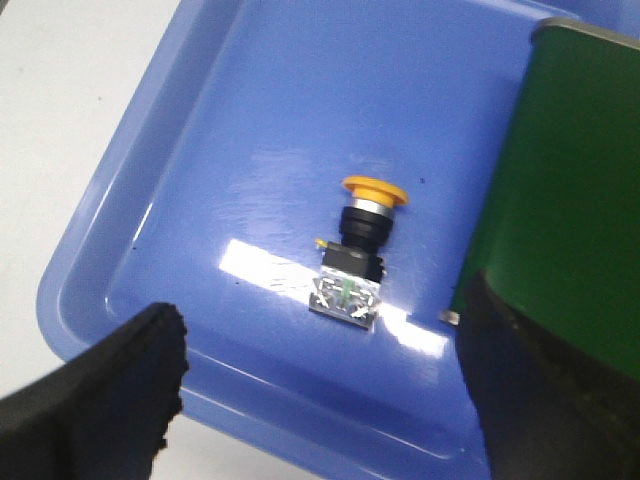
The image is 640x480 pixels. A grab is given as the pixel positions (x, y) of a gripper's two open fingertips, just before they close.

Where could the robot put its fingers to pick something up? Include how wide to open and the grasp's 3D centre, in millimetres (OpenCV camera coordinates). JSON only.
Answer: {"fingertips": [[301, 238], [403, 269]], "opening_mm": 60, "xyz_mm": [18, 21, 278]}

